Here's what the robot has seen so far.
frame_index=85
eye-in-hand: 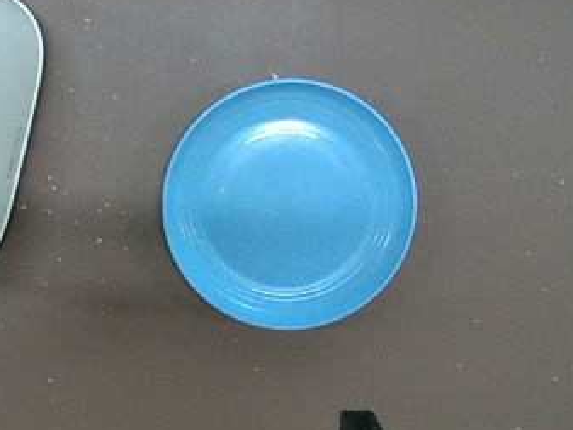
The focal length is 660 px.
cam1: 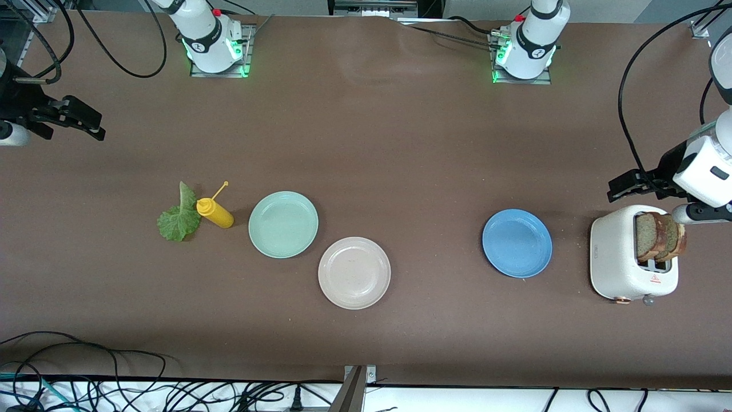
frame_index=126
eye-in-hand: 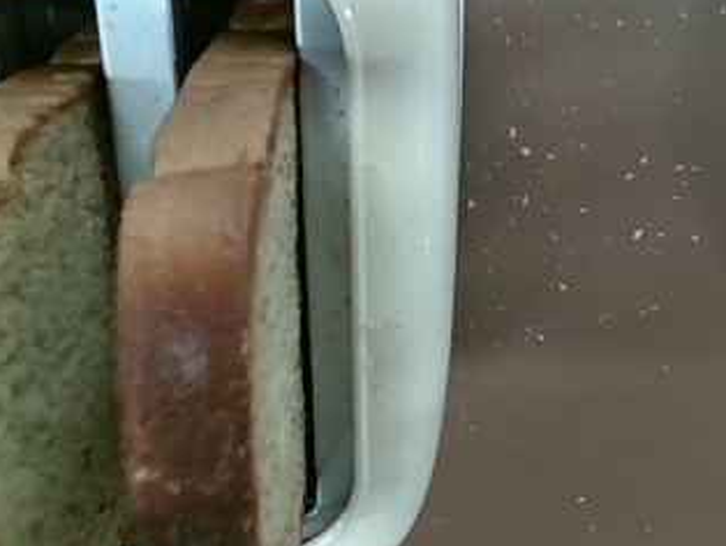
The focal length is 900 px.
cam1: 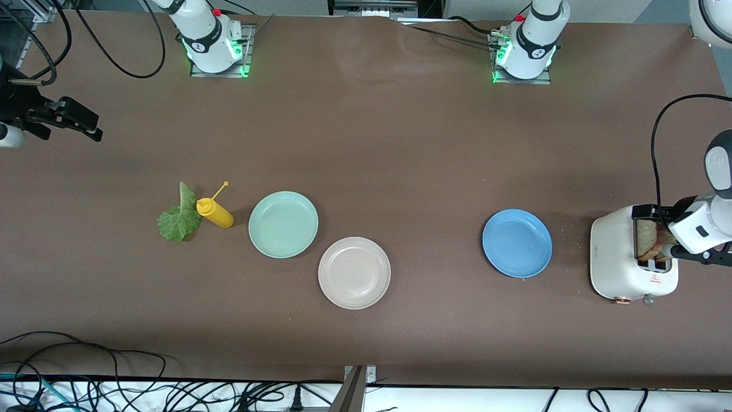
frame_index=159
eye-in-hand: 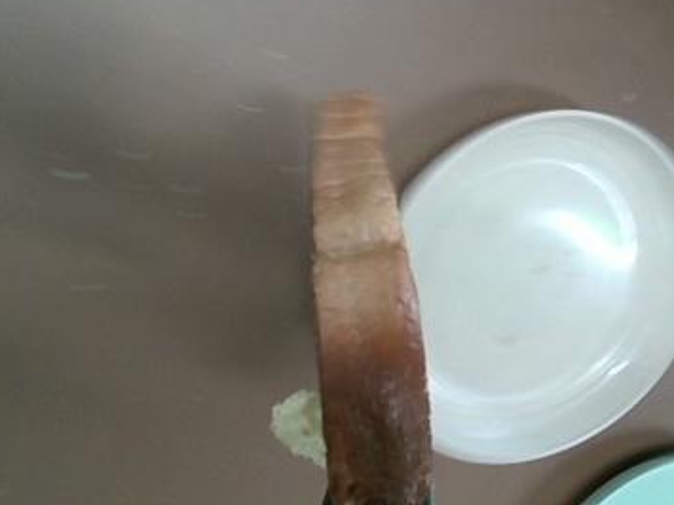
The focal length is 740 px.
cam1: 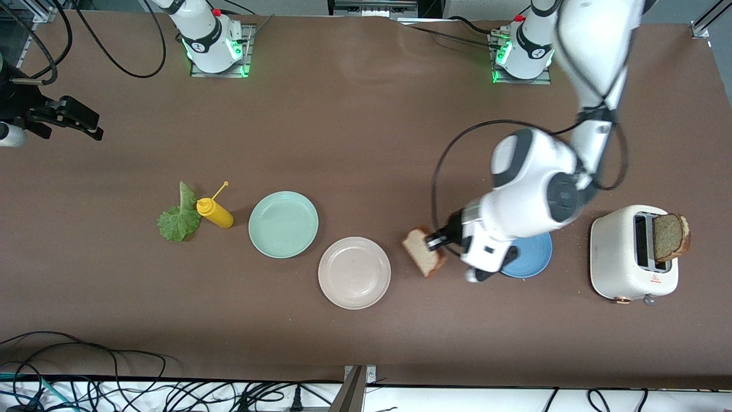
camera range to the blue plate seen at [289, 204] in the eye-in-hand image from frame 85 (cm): 53.3
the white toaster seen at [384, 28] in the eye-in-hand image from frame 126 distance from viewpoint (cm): 17.6
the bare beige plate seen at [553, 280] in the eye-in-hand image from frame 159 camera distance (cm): 39.4
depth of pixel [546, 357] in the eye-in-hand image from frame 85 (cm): 59.5
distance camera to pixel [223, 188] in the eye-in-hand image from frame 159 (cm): 34.6
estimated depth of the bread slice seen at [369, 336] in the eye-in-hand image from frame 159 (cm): 12.4
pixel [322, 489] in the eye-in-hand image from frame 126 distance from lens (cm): 22.1
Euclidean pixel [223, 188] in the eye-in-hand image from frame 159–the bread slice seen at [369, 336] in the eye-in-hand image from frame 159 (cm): 23.3
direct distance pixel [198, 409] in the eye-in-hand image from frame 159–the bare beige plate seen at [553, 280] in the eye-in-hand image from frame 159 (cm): 19.8
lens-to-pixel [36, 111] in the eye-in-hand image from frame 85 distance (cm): 49.9
